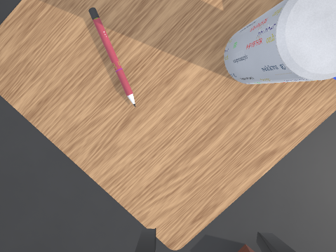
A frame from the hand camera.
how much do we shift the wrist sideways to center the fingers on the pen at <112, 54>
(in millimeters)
81 mm left
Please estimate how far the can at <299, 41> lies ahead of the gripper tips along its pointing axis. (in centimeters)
5.0 cm
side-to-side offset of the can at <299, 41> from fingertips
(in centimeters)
6.9 cm right
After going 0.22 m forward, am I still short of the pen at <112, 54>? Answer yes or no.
no
